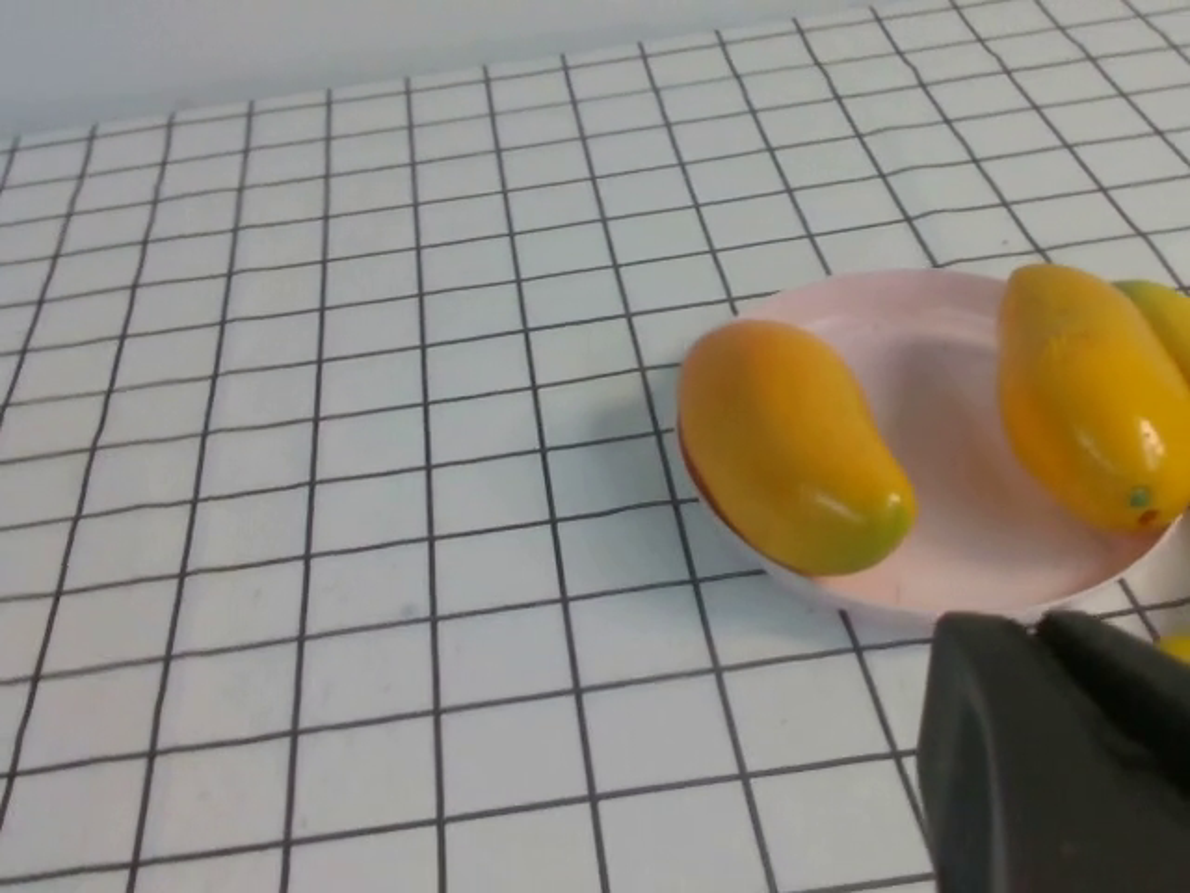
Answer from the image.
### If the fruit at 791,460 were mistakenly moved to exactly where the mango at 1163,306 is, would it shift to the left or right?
Right

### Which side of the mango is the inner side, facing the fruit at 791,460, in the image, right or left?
Left

